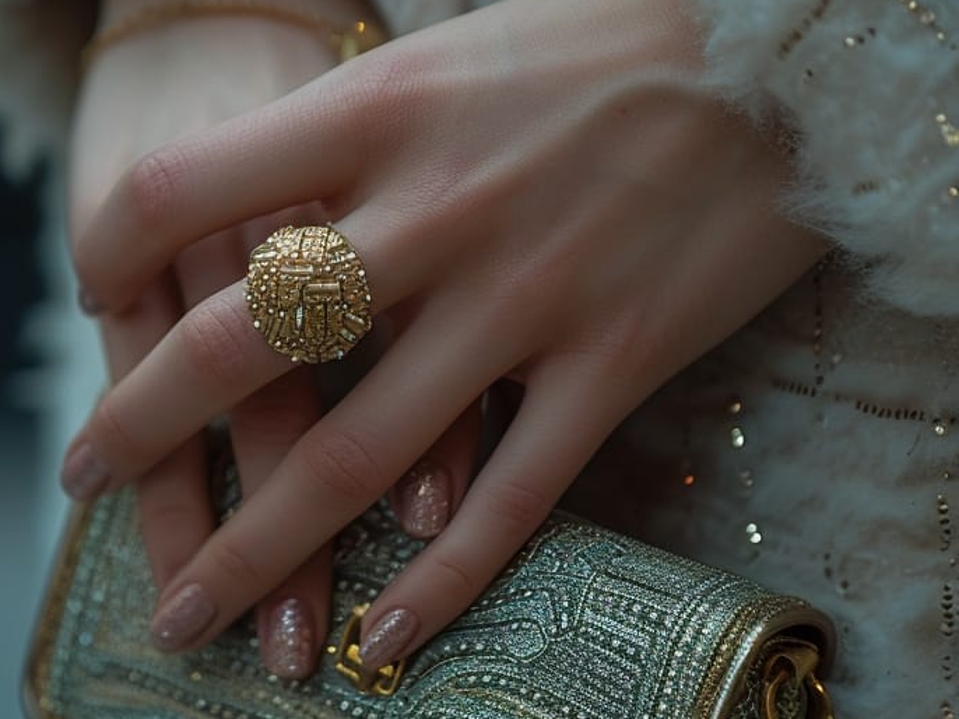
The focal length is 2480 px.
The gold cocktail ring @ 308,293: how wide, in centimeters? Number only.
Answer:
2.9
Give me the depth of the gold ring hardware on bag @ 812,705. Answer in centimeters. Number only.
Answer:
50.1
For this photo, is the thin gold bracelet @ 235,3 or the gold cocktail ring @ 308,293 closer to the camera?
Answer:
gold cocktail ring
